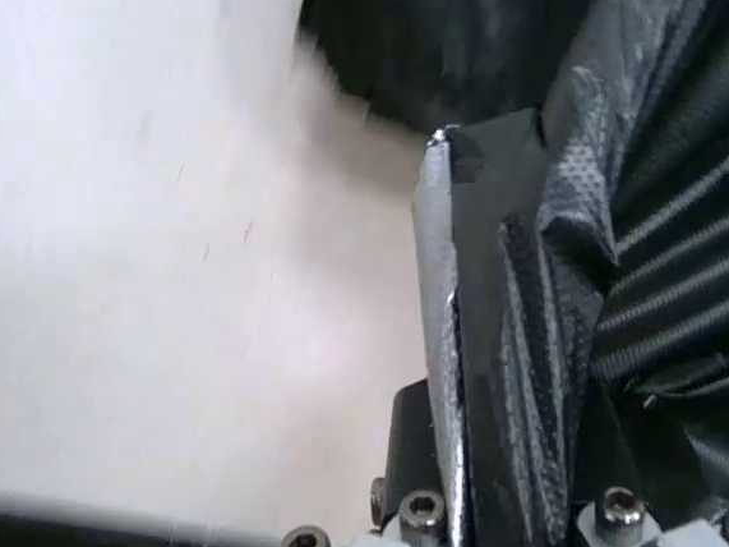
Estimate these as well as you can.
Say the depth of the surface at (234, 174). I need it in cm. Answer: 45.5
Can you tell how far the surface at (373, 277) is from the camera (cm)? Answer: 49.7
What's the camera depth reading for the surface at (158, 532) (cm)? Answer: 56.7
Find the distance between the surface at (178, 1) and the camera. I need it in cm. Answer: 40.9
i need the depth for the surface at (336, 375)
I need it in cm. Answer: 53.1
